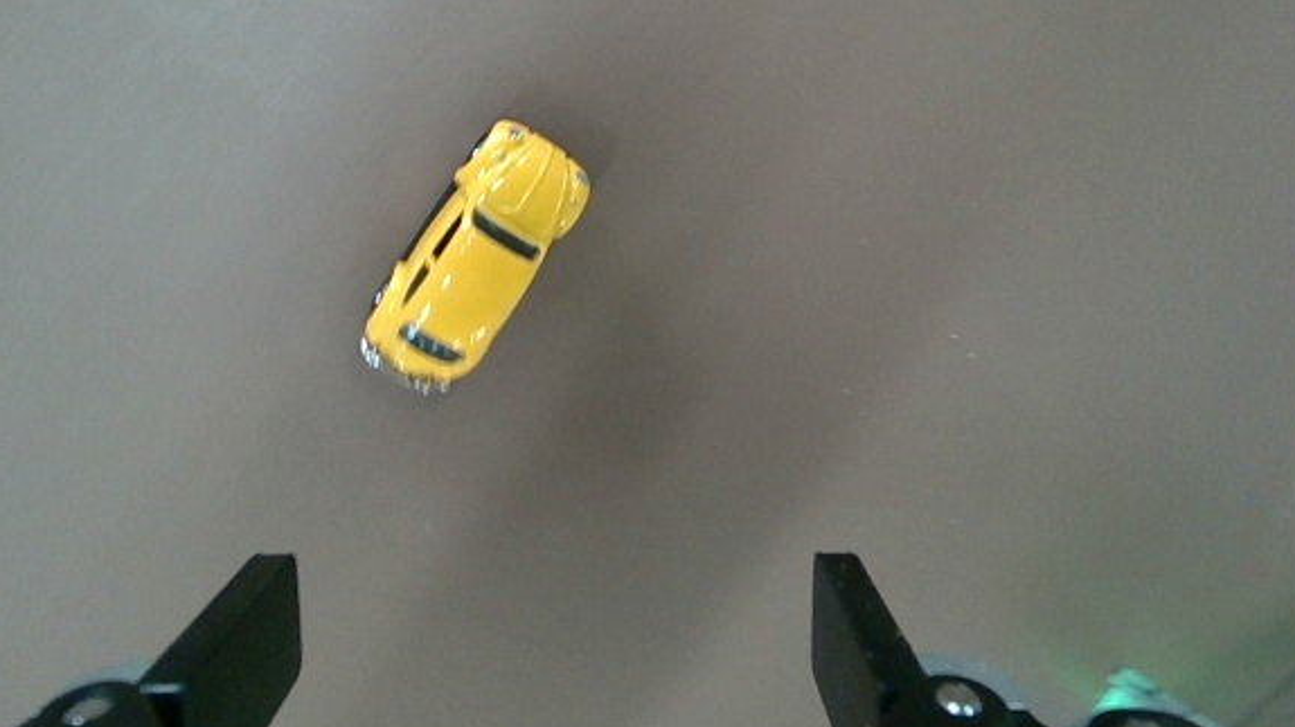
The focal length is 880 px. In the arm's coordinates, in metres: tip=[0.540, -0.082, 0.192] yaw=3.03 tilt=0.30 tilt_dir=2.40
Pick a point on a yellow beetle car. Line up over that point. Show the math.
Yellow beetle car: pixel (519, 194)
Spot straight below the gripper: (472, 292)
Error right in the picture: about 0.020 m
Error up in the picture: about 0.034 m
Picture right, in the arm's axes = (cos(yaw), sin(yaw)) = (cos(3.03), sin(3.03)) = (-0.994, 0.111)
Picture up, in the arm's axes = (-sin(yaw), cos(yaw)) = (-0.111, -0.994)
Move = error right * picture right + error up * picture up = 0.020 * (-0.994, 0.111) + 0.034 * (-0.111, -0.994) = (-0.024, -0.032) m
Goal = tip + move = (0.540, -0.082) + (-0.024, -0.032) = (0.516, -0.114) m
Length of the move = sqrt((-0.024)^2 + (-0.032)^2) = 0.040 m
Lined up before moving (within 0.02 m)? 0.040 >= 0.02, so no
